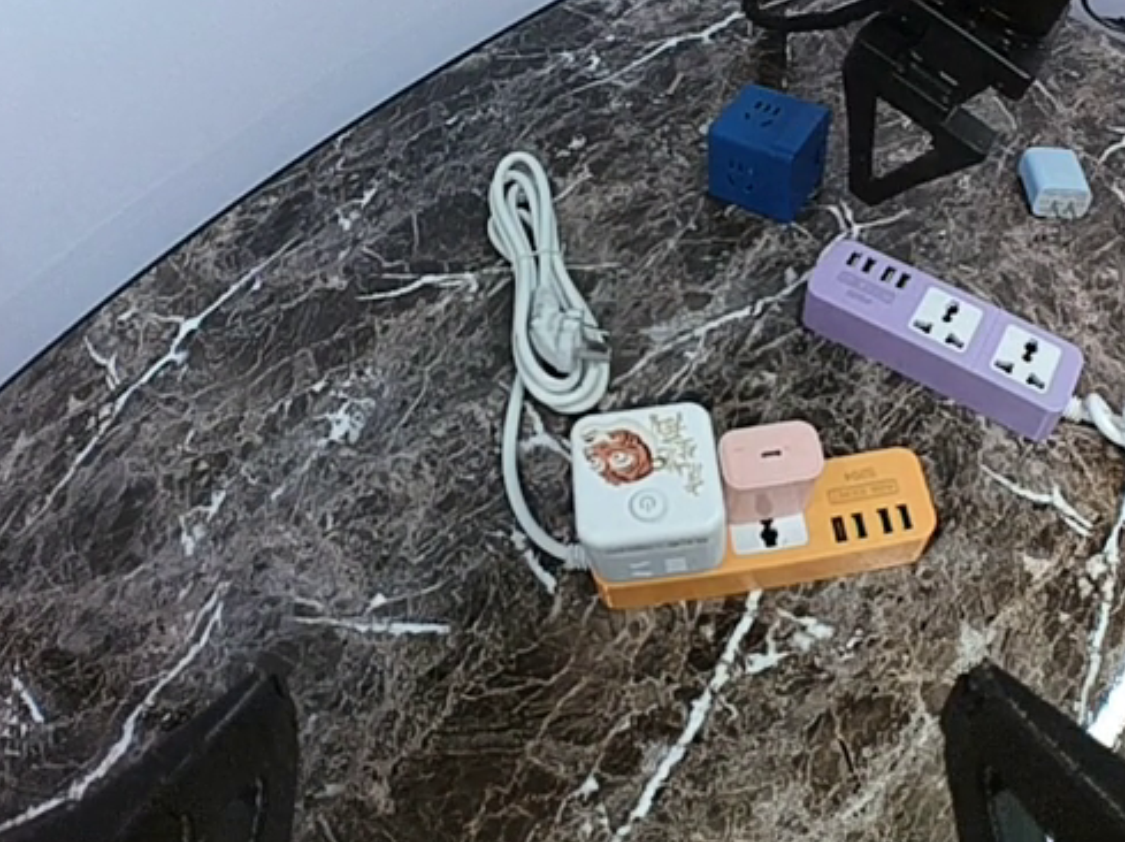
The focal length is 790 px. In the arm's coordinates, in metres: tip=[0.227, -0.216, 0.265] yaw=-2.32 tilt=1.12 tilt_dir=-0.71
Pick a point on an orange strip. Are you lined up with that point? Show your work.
Orange strip: pixel (815, 525)
Where the gripper would land if lowered vertically: (675, 821)
Gap right in the image: about 0.068 m
Gap up in the image: about 0.125 m
Image right, in the arm's axes = (cos(yaw), sin(yaw)) = (cos(-2.32), sin(-2.32)) = (-0.681, -0.732)
Image up, in the arm's axes = (-sin(yaw), cos(yaw)) = (0.732, -0.681)
Move = gap right * image right + gap up * image up = 0.068 * (-0.681, -0.732) + 0.125 * (0.732, -0.681) = (0.045, -0.135) m
Goal = tip + move = (0.227, -0.216) + (0.045, -0.135) = (0.272, -0.351) m
Length of the move = sqrt(0.045^2 + (-0.135)^2) = 0.142 m
Lined up (within 0.02 m)? 0.142 >= 0.02, so no
